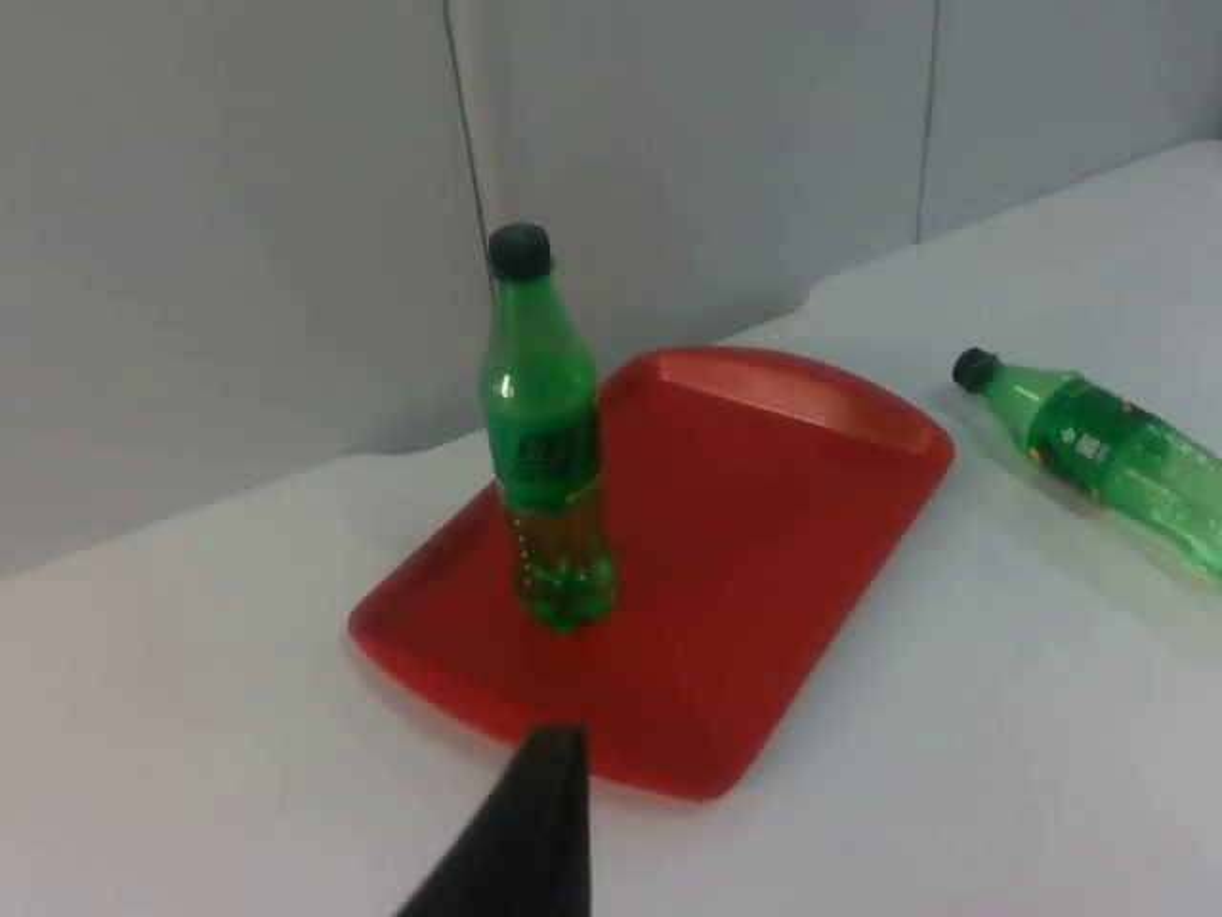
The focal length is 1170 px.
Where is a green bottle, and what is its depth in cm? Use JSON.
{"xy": [1096, 440], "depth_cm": 72.1}
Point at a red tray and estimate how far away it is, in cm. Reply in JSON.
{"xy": [770, 476], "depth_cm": 78.8}
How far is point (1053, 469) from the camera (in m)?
0.759
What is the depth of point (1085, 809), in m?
0.574
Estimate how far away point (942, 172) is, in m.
1.019
